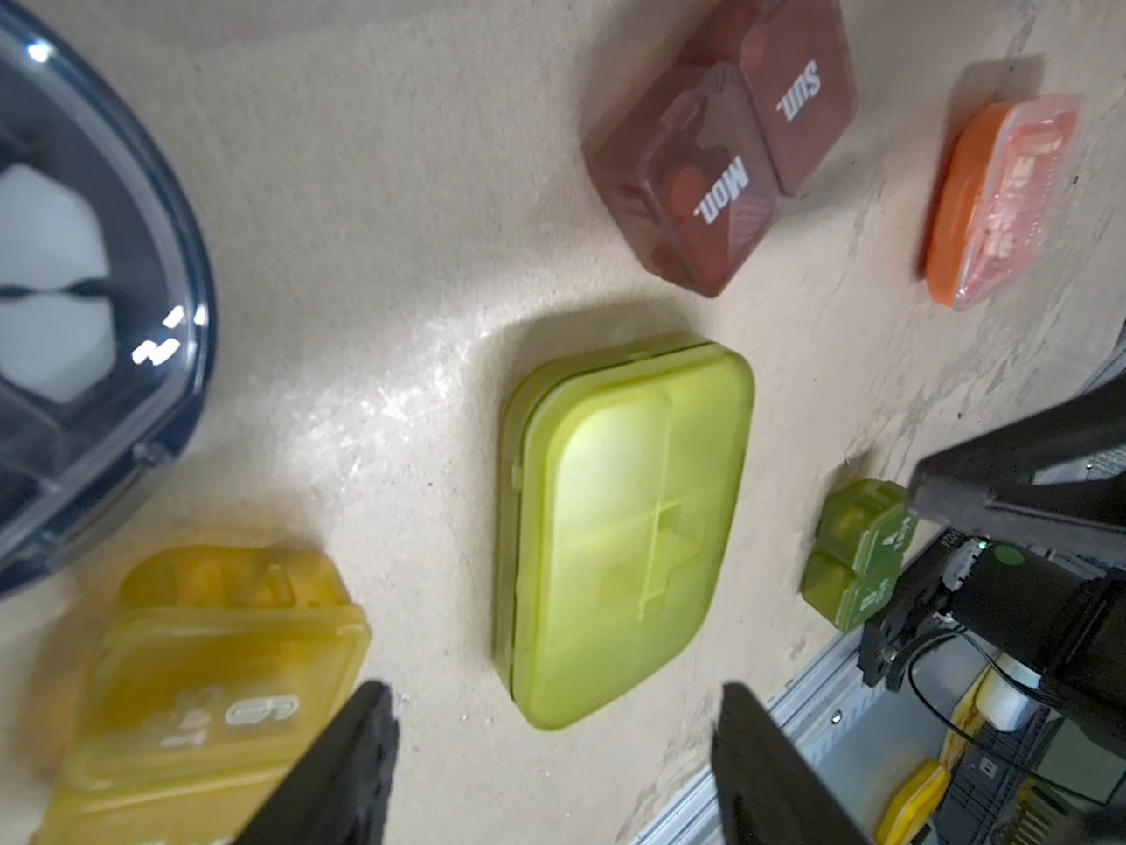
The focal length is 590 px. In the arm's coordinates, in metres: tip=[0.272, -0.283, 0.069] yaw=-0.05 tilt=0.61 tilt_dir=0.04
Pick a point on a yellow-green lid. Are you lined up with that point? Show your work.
Yellow-green lid: pixel (625, 428)
Spot straight below the gripper: (437, 545)
Error right in the picture ≈ 0.040 m
Error up in the picture ≈ 0.023 m
Picture right, in the arm's axes = (cos(yaw), sin(yaw)) = (cos(-0.05), sin(-0.05)) = (0.999, -0.050)
Picture up, in the arm's axes = (-sin(yaw), cos(yaw)) = (0.050, 0.999)
Move = error right · picture right + error up · picture up = 0.040 · (0.999, -0.050) + 0.023 · (0.050, 0.999) = (0.041, 0.021) m
Goal = tip + move = (0.272, -0.283) + (0.041, 0.021) = (0.313, -0.262) m
Distance to move = √(0.041² + 0.021²) = 0.046 m
Lined up (within 0.02 m)? 0.046 ≥ 0.02, so no
